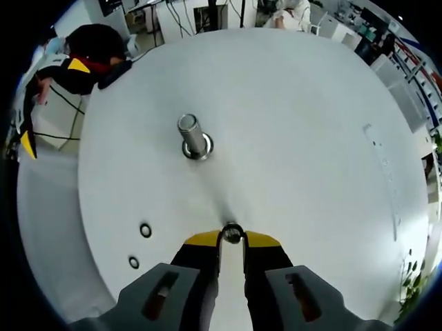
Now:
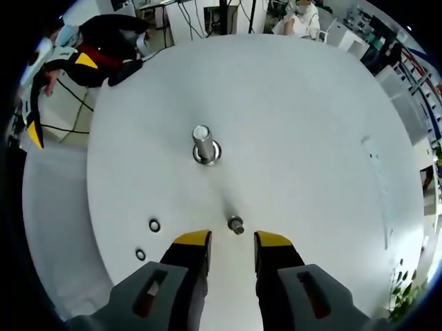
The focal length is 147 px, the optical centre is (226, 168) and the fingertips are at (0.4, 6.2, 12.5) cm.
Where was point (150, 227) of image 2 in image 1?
[141, 232]
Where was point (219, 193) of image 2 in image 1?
[213, 191]
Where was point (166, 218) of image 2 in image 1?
[158, 223]
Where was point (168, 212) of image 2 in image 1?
[160, 216]
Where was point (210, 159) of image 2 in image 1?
[201, 154]
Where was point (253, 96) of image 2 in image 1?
[245, 89]
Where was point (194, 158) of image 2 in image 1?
[184, 155]
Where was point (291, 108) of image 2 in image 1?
[285, 100]
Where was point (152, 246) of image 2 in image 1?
[144, 253]
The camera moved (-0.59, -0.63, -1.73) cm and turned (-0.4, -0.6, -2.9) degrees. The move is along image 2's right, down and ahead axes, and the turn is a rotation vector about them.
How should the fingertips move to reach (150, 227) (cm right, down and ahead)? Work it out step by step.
Same point in image 1: (141, 232)
Lens distortion: too large to triangulate
Depth by eye ≈ 17.4 cm
Right of the camera ≈ -10.6 cm
Down from the camera ≈ 8.3 cm
From the fingertips = (right, down, depth) - fingertips = (-10.6, 8.3, 17.4) - (0.4, 6.2, 12.5) = (-11.0, 2.1, 4.9) cm
If I closed now, would that point be between the fingertips? no
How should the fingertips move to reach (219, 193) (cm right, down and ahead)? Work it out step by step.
Same point in image 1: (213, 191)
Lens distortion: small
Without the rotation = (213, 191) rotated by (0.4, 0.6, 2.9) degrees = (213, 189)
Parallax in x = 213 - 219 = -6 px, too small to triangulate
Depth by eye ≈ 18.9 cm
Right of the camera = (x - centre x) * depth / focal length = (219 - 226) * 18.9 / 147 = -0.9 cm
Down from the camera = (y - centre y) * depth / focal length = (193 - 168) * 18.9 / 147 = 3.2 cm
From the fingertips = (right, down, depth) - fingertips = (-0.9, 3.2, 18.9) - (0.4, 6.2, 12.5) = (-1.3, -3.0, 6.4) cm
If I closed now, would that point be between the fingertips? no
